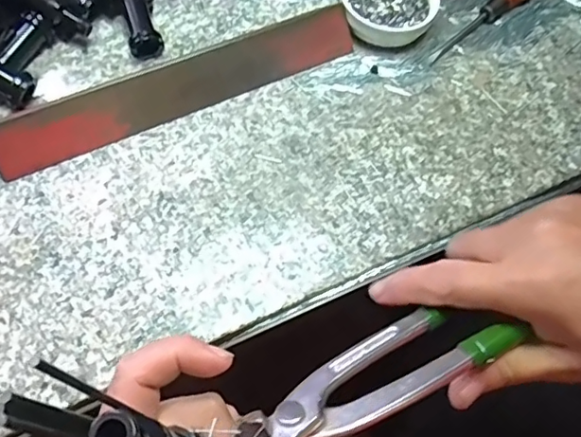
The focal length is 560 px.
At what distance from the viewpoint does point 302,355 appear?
13.93 inches

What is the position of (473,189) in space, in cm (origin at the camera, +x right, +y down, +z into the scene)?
(12.4, -2.0, 37.8)

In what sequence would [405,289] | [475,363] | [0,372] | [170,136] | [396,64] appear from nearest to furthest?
[475,363], [405,289], [0,372], [170,136], [396,64]

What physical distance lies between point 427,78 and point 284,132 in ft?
0.395

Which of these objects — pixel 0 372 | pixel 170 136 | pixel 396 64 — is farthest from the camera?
pixel 396 64

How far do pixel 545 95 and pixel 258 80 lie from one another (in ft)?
0.709

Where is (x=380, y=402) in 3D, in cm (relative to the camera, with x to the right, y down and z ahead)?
(3.7, 7.6, 23.0)

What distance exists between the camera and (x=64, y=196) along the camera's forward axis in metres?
0.353

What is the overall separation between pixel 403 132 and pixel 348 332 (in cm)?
14.6

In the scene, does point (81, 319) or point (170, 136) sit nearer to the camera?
point (81, 319)

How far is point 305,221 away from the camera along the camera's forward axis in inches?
14.04

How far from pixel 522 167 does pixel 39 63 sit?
352 millimetres

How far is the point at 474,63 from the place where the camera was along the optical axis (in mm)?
432

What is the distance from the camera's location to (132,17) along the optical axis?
0.399 metres

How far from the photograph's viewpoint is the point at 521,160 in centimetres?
39.1

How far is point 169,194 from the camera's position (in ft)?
1.178

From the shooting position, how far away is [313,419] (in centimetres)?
22.0

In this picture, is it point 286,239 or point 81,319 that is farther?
point 286,239

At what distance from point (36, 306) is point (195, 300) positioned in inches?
3.58

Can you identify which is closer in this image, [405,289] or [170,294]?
[405,289]

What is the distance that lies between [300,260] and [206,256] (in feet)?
0.189

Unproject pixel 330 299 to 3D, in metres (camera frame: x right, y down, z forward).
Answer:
(0.024, 0.049, 0.338)

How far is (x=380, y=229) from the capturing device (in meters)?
0.358
